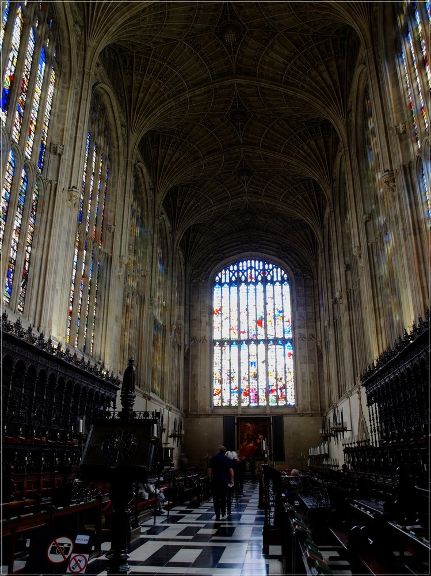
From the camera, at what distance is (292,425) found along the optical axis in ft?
111

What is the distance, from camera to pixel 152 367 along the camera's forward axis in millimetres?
27359

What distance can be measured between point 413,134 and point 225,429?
2560 cm

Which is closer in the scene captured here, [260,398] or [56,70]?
[56,70]

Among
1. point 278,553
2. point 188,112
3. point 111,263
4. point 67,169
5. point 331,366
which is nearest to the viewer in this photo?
point 278,553

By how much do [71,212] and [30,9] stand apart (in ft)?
19.5

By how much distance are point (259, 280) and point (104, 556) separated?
31.9 meters

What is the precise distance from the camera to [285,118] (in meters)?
25.2

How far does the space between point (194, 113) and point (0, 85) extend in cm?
1547

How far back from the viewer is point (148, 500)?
12508mm

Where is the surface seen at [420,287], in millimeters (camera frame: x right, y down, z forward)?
(5593, -8, 12773)

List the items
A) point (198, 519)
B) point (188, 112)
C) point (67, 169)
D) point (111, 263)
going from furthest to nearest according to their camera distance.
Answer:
1. point (188, 112)
2. point (111, 263)
3. point (67, 169)
4. point (198, 519)

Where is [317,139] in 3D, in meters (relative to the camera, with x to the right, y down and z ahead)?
(5.70, -8.24, 26.02)

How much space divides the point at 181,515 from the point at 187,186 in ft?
75.4

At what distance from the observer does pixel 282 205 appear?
32062 mm

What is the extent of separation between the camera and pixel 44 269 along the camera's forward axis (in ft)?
45.2

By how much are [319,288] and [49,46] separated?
24.8 meters

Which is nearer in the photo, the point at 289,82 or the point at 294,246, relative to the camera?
the point at 289,82

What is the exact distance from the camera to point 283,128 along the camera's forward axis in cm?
2594

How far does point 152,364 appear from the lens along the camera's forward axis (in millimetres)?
27312

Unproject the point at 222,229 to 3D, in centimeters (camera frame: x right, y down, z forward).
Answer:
(58, -454, 3638)

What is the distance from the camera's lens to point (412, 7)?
1374 cm
